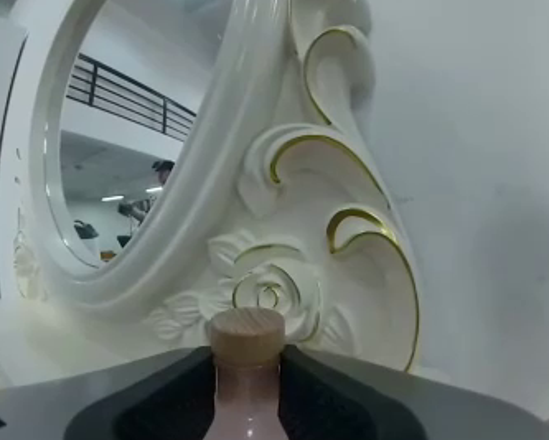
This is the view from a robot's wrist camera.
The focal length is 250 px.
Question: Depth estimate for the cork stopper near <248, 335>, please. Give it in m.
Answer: around 0.092 m

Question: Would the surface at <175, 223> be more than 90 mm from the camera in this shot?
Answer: yes

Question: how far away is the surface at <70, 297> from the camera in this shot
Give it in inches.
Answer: around 10.1 in

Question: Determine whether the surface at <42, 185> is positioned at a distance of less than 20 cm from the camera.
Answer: no

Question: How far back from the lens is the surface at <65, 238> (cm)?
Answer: around 30.8 cm

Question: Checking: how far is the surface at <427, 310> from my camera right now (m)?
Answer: around 0.145 m

